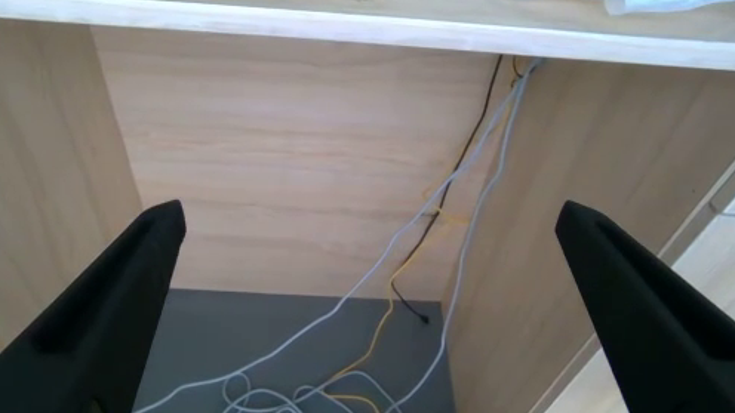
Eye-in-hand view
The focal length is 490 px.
Q: Let me know how far beyond the spot at (670, 153) the spot at (271, 247) sits along the viewing direction. No need to be exact.
A: ~2 feet.
Q: Let me know how far beyond the spot at (479, 114) the spot at (214, 268) sits along the viewing direction. No need to be exact.
A: ~1 foot.
Q: Let me know the depth of the spot at (245, 333). No need to be exact.
A: ~4 feet.
Q: Give me the range from the camera to the spot at (295, 311). No need to be exact.
A: ~4 feet.
Q: If I'm looking through this camera, how far away is the spot at (356, 335)? No need to be exact.
A: ~4 feet.
